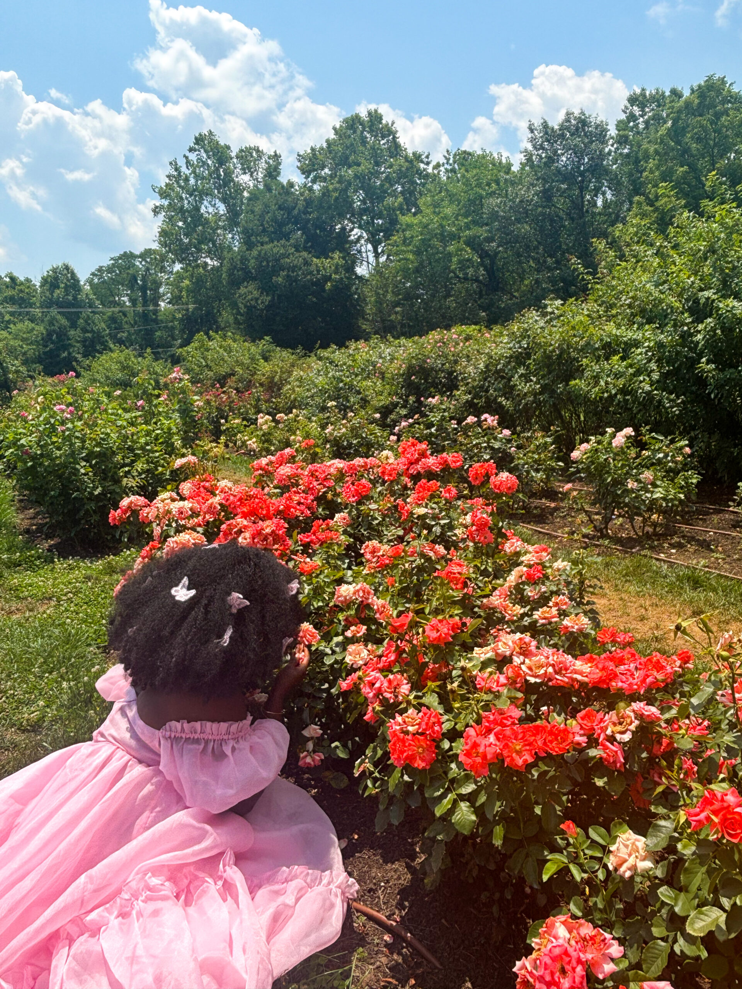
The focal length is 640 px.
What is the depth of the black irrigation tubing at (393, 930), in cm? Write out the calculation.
Edges: (350, 901), (443, 967)
Actual span ≈ 32.1 cm
Span in pixels = √((443 − 350)² + (967 − 901)²) = 114 px
Depth = focal length × actual span / span in pixels = 640 × 32.1 / 114 = 180.2 cm
